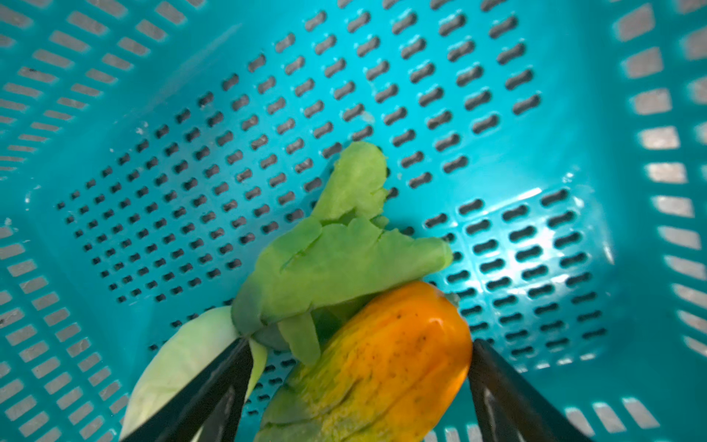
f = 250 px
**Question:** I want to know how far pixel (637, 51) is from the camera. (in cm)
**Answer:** 8.1 centimeters, roughly.

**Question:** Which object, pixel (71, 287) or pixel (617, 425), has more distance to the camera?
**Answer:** Pixel (71, 287), I'd say.

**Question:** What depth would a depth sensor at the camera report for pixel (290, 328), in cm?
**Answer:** Approximately 10.4 centimeters.

